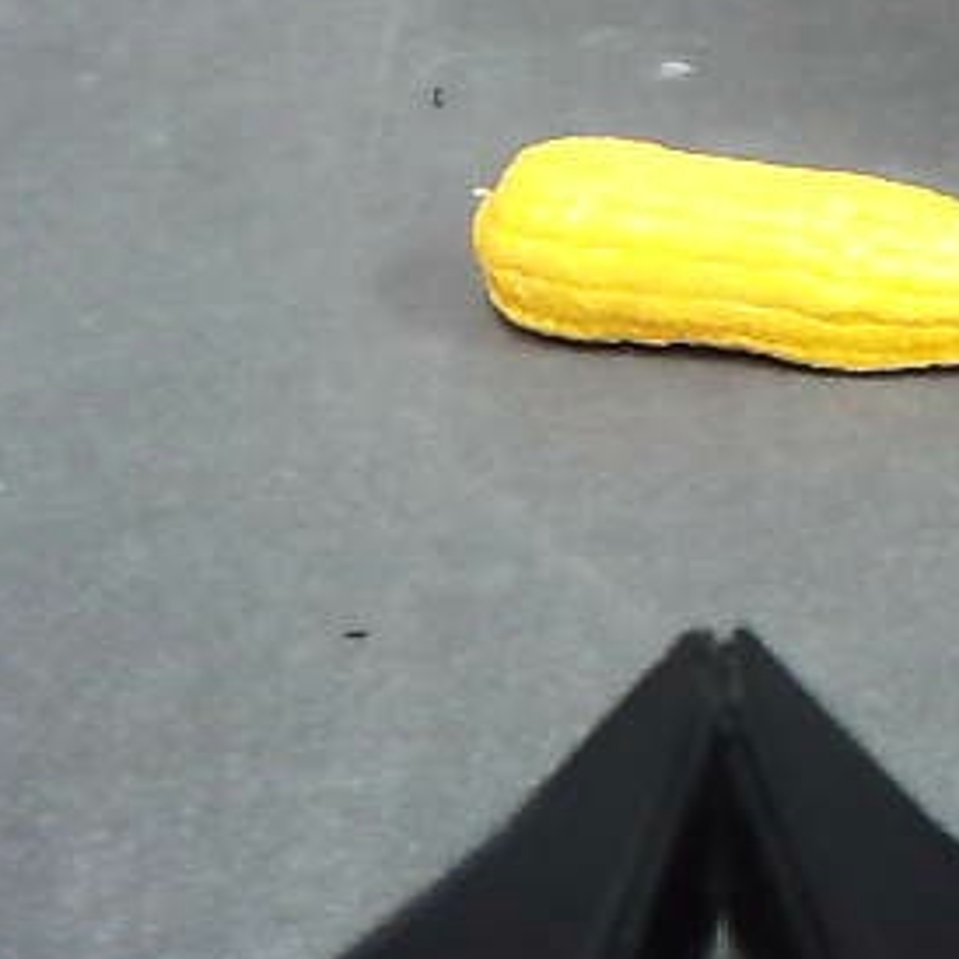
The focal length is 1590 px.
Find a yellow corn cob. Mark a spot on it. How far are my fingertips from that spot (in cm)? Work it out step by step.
Where the fingertips would meet: at (728, 744), depth ≈ 12.3 cm
Yellow corn cob: at (607, 239), depth ≈ 35.5 cm
Forward = object depth - fingertip depth = 35.5 - 12.3 = 23.2 cm
Right of the fingertips ≈ -2.5 cm
Down from the fingertips ≈ -5.7 cm
Distance = √(forward² + right² + down²) = √(23.2² + (-2.5)² + (-5.7)²) = 24.0 cm
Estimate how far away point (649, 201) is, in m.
0.36
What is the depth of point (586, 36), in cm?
53.9
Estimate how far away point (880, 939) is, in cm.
8.2
